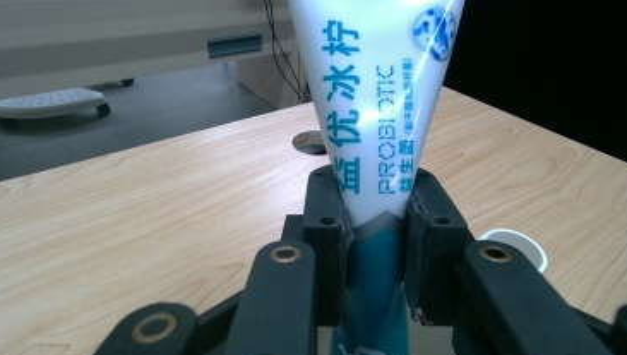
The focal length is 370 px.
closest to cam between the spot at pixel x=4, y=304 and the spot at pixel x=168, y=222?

The spot at pixel x=4, y=304.

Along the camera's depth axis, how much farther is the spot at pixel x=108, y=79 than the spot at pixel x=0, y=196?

0.888 meters.

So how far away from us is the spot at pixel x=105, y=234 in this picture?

0.265 meters.

